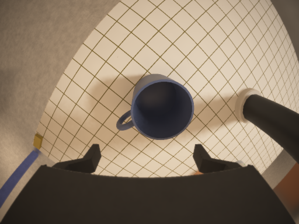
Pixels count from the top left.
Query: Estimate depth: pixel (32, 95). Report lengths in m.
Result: About 1.087 m
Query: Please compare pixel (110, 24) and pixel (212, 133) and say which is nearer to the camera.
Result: Pixel (110, 24)
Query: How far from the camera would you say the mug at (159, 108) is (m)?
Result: About 0.275 m
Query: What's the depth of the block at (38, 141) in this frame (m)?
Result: About 0.272 m
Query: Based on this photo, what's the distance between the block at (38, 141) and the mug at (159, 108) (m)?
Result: About 0.317 m
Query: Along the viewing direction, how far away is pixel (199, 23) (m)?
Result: About 0.224 m
